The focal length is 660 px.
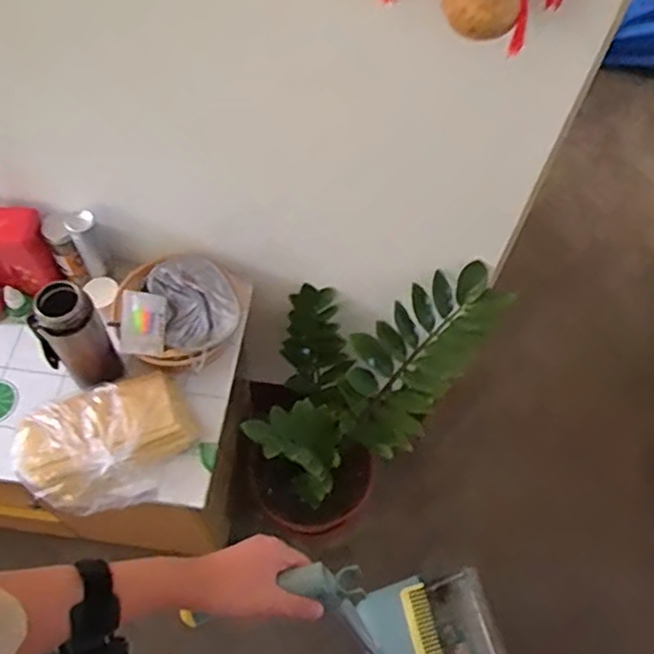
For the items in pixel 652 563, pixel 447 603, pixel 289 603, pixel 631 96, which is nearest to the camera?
pixel 289 603

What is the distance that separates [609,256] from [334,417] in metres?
1.135

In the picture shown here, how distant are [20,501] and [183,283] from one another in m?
0.586

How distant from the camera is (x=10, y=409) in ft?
3.352

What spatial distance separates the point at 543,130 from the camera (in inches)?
32.96

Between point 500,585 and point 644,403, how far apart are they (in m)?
0.605

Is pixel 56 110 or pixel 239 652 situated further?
pixel 239 652

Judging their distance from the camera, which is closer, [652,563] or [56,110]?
[56,110]

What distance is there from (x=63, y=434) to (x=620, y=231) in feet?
5.230

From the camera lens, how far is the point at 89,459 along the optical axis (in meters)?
0.923

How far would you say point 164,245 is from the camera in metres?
1.066

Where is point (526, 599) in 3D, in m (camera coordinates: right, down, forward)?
(0.477, 0.653, 1.572)

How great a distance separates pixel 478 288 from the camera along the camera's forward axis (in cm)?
101.9

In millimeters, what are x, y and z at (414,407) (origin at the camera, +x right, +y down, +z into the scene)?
(151, 138, 1131)

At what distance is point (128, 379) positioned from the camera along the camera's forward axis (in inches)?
39.93

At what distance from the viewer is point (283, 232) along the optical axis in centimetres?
110.1

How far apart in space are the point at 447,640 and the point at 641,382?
91.4 cm

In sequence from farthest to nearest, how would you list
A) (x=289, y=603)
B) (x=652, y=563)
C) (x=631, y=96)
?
1. (x=631, y=96)
2. (x=652, y=563)
3. (x=289, y=603)

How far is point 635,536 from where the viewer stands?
1.586 metres

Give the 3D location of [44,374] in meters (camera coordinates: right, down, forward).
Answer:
(-0.453, 0.076, 1.051)

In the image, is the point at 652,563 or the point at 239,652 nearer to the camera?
the point at 239,652

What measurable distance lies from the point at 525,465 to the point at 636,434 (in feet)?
0.985

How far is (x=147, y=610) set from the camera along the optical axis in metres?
0.531
